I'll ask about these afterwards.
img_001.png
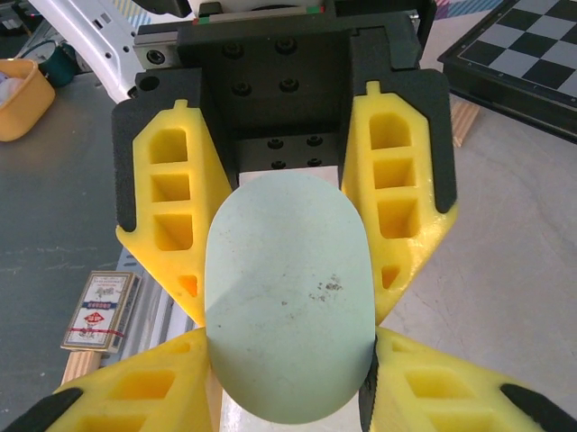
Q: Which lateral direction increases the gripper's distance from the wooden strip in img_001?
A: right
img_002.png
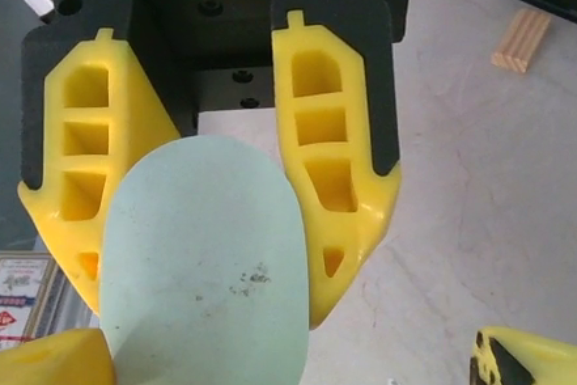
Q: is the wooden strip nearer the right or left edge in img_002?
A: right
